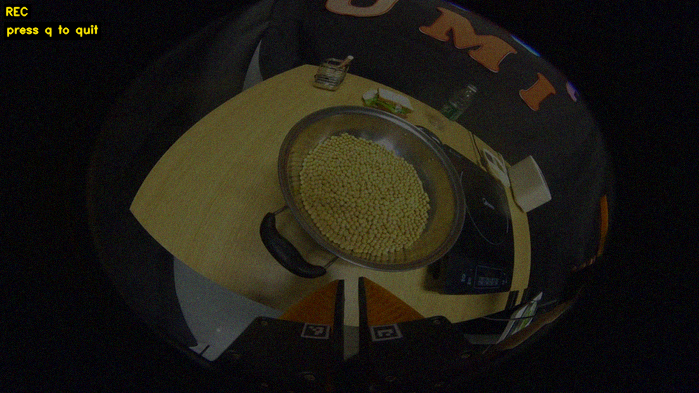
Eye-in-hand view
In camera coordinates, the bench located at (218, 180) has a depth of one hundred ninety-six millimetres.
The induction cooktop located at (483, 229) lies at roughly two hundred forty-six millimetres from the camera.
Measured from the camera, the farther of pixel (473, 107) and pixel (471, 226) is pixel (473, 107).
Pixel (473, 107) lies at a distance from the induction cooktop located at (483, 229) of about six hundred sixty-three millimetres.
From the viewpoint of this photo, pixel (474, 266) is two hundred seven millimetres away.
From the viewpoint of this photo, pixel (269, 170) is two hundred twenty-nine millimetres away.
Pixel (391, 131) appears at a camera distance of two hundred fifty-two millimetres.
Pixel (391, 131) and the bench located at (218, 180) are two hundred seventy-four millimetres apart.
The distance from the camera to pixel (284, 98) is three hundred thirty-three millimetres.
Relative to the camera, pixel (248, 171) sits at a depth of two hundred eighteen millimetres.
